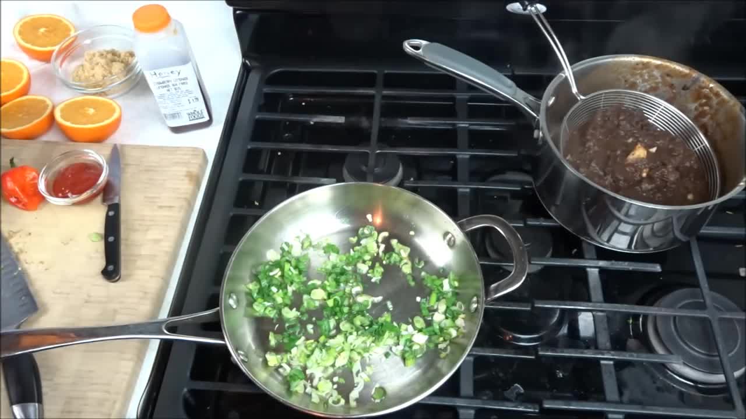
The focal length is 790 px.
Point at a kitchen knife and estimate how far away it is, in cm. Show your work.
Pixel: (112, 220)
Edge pixels: (111, 281), (114, 145)
Apparent size = sqrt((114 - 111)**2 + (281 - 145)**2) = 136 px
Actual size ~ 15.7 cm
Depth = focal length * actual size / apparent size = 790 * 15.7 / 136 = 91.2 cm
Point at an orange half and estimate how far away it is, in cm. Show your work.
Pixel: (88, 119)
Edge pixels: (55, 119), (121, 118)
Apparent size = sqrt((121 - 55)**2 + (119 - 118)**2) = 66 px
Actual size ~ 8.3 cm
Depth = focal length * actual size / apparent size = 790 * 8.3 / 66 = 99.3 cm
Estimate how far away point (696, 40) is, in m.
0.998
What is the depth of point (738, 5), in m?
0.957
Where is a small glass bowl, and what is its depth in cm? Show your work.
Pixel: (95, 43)
Edge pixels: (52, 54), (139, 64)
Apparent size = sqrt((139 - 52)**2 + (64 - 54)**2) = 88 px
Actual size ~ 11.8 cm
Depth = focal length * actual size / apparent size = 790 * 11.8 / 88 = 105.9 cm
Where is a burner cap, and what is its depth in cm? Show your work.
Pixel: (531, 326)
Edge pixels: (500, 331), (565, 320)
Apparent size = sqrt((565 - 500)**2 + (331 - 320)**2) = 66 px
Actual size ~ 7.2 cm
Depth = focal length * actual size / apparent size = 790 * 7.2 / 66 = 86.2 cm
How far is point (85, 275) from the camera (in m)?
0.889
